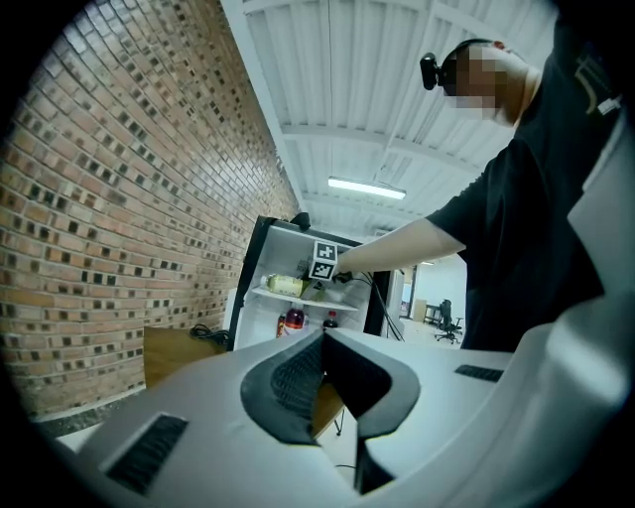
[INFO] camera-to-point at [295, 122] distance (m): 1.66
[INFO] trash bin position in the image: not in frame
